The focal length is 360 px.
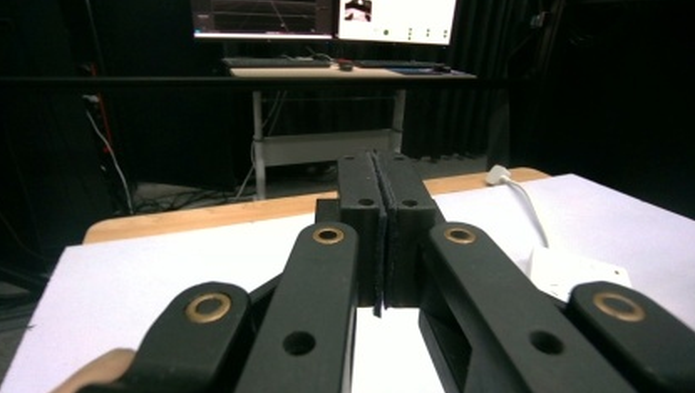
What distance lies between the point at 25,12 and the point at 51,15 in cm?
6.4

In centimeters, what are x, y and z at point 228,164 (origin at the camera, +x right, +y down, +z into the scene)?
(-66.8, -17.9, 203.4)

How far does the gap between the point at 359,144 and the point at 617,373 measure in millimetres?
2044

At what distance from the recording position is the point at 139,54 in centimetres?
179.6

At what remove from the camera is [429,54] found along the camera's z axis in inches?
80.55

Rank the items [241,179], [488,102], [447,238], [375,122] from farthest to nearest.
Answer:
1. [488,102]
2. [375,122]
3. [241,179]
4. [447,238]

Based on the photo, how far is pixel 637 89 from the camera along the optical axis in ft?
3.75

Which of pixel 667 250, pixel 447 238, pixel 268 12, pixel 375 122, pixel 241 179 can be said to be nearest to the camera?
pixel 447 238

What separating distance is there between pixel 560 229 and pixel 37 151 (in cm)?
155.5

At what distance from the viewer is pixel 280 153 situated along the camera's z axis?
1949 millimetres

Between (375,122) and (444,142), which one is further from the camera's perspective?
(444,142)

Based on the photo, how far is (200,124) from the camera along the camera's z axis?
195.7 cm

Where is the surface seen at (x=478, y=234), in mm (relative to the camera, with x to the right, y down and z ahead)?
(28, 8, 78)

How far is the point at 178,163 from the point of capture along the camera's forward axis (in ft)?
6.73

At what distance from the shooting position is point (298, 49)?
1756 mm

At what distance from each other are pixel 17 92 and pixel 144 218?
2.659 ft

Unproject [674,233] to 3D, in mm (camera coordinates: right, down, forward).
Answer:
(448, 51, 499)

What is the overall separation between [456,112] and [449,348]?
2.71 metres

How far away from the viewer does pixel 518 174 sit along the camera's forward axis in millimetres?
718

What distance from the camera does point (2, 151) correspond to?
1.16 m

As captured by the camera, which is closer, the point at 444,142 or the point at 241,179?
the point at 241,179

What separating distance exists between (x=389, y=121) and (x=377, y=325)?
2.15 m

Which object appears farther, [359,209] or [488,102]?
[488,102]
